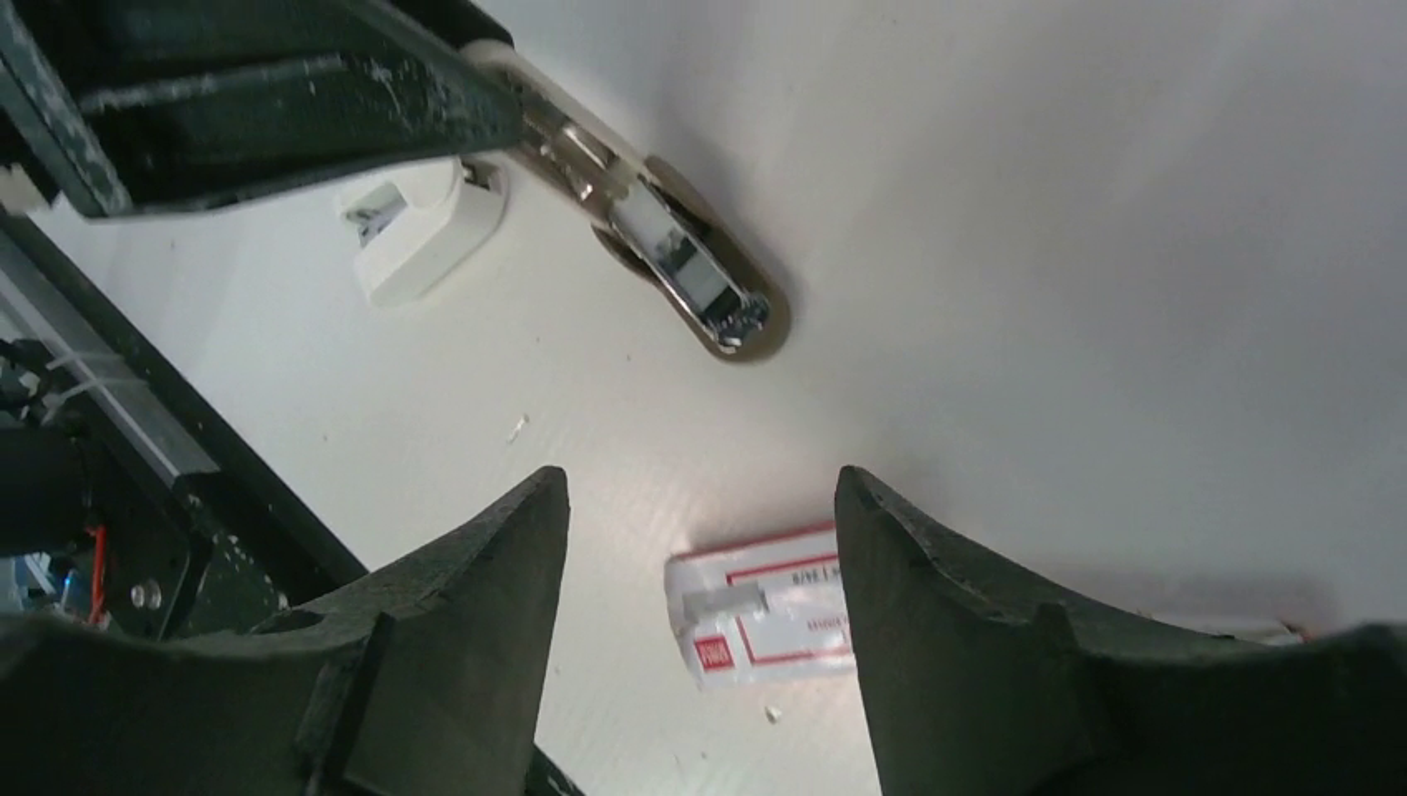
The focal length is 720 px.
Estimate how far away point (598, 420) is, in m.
0.236
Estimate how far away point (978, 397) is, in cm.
18.5
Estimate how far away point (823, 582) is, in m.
0.184
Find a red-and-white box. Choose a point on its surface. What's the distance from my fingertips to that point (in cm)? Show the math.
Where the fingertips would meet: pixel (700, 480), depth ≈ 14.9 cm
Red-and-white box: pixel (759, 621), depth ≈ 19.4 cm
Ahead = object depth - fingertip depth = 19.4 - 14.9 = 4.5 cm
Right of the fingertips ≈ 1.5 cm
Down from the fingertips ≈ 4.3 cm
Total distance = √(ahead² + right² + down²) = √(4.5² + 1.5² + 4.3²) = 6.4 cm
